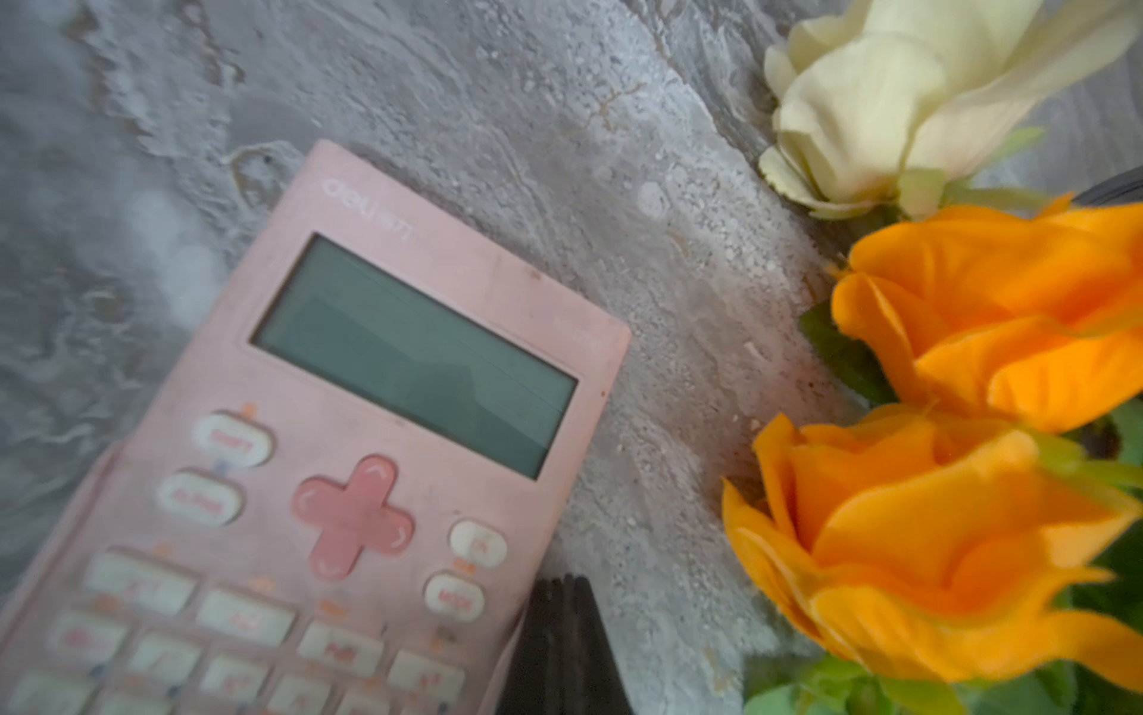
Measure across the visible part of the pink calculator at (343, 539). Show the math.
Physical size: about 7.7 cm
Endpoints: (146, 415), (533, 658)
Apparent size = sqrt((533 - 146)^2 + (658 - 415)^2) = 457 px
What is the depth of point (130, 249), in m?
0.080
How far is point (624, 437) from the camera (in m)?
0.108
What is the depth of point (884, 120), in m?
0.097
